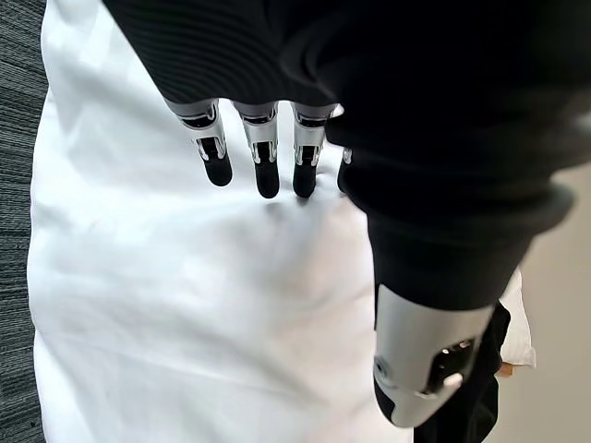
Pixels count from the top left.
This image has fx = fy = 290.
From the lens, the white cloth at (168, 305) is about 0.237 m away.
